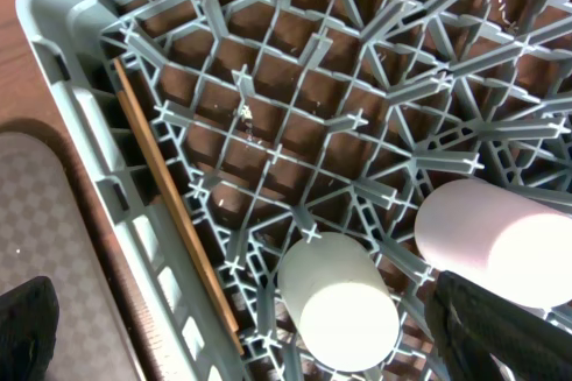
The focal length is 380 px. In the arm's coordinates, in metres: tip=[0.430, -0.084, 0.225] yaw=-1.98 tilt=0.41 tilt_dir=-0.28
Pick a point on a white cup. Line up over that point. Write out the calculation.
White cup: at (341, 310)
Going straight down, the gripper lands at: (253, 206)
Error right in the picture ≈ 0.054 m
Error up in the picture ≈ -0.050 m
Picture right, in the arm's axes = (cos(yaw), sin(yaw)) = (cos(-1.98), sin(-1.98)) = (-0.398, -0.917)
Picture up, in the arm's axes = (-sin(yaw), cos(yaw)) = (0.917, -0.398)
Move = error right × picture right + error up × picture up = 0.054 × (-0.398, -0.917) + (-0.050) × (0.917, -0.398) = (-0.067, -0.030) m
New position = tip + move = (0.430, -0.084) + (-0.067, -0.030) = (0.363, -0.114) m
Distance to move = √((-0.067)² + (-0.030)²) = 0.073 m
Lined up before moving (within 0.02 m)? 0.073 ≥ 0.02, so no
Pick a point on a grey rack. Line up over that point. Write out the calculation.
Grey rack: at (498, 131)
Going straight down, the gripper lands at: (253, 206)
Error right in the picture ≈ 0.183 m
Error up in the picture ≈ 0.062 m
Picture right, in the arm's axes = (cos(yaw), sin(yaw)) = (cos(-1.98), sin(-1.98)) = (-0.398, -0.917)
Picture up, in the arm's axes = (-sin(yaw), cos(yaw)) = (0.917, -0.398)
Move = error right × picture right + error up × picture up = 0.183 × (-0.398, -0.917) + 0.062 × (0.917, -0.398) = (-0.016, -0.192) m
New position = tip + move = (0.430, -0.084) + (-0.016, -0.192) = (0.414, -0.276) m
Distance to move = √((-0.016)² + (-0.192)²) = 0.193 m
Lined up before moving (within 0.02 m)? 0.193 ≥ 0.02, so no
